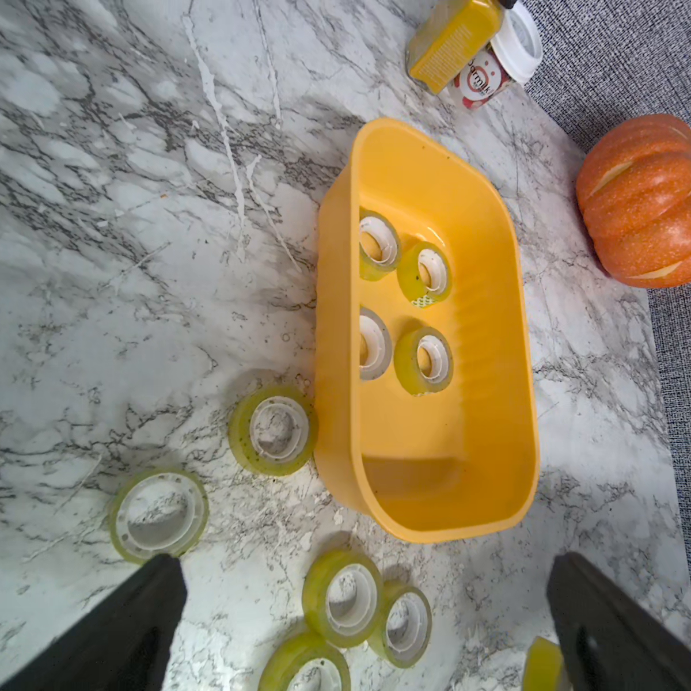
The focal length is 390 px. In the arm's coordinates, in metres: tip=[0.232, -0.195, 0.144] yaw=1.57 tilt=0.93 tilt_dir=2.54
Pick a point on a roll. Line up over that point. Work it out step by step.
Roll: pixel (273, 423)
Going straight down, the gripper lands at: (213, 518)
Error right in the image ≈ 0.033 m
Error up in the image ≈ 0.044 m
Image right, in the arm's axes = (cos(yaw), sin(yaw)) = (cos(1.57), sin(1.57)) = (0.001, 1.000)
Image up, in the arm's axes = (-sin(yaw), cos(yaw)) = (-1.000, 0.001)
Move = error right × image right + error up × image up = 0.033 × (0.001, 1.000) + 0.044 × (-1.000, 0.001) = (-0.044, 0.033) m
Target = tip + move = (0.232, -0.195) + (-0.044, 0.033) = (0.188, -0.162) m
Distance to move = √((-0.044)² + 0.033²) = 0.055 m
Lined up before moving (within 0.02 m)? 0.055 ≥ 0.02, so no
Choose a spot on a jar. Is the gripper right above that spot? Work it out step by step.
Jar: pixel (507, 63)
Going straight down, the gripper lands at: (213, 518)
Error right in the image ≈ 0.217 m
Error up in the image ≈ 0.356 m
Image right, in the arm's axes = (cos(yaw), sin(yaw)) = (cos(1.57), sin(1.57)) = (0.001, 1.000)
Image up, in the arm's axes = (-sin(yaw), cos(yaw)) = (-1.000, 0.001)
Move = error right × image right + error up × image up = 0.217 × (0.001, 1.000) + 0.356 × (-1.000, 0.001) = (-0.356, 0.217) m
Target = tip + move = (0.232, -0.195) + (-0.356, 0.217) = (-0.124, 0.022) m
Distance to move = √((-0.356)² + 0.217²) = 0.417 m
Lined up (within 0.02 m)? 0.417 ≥ 0.02, so no
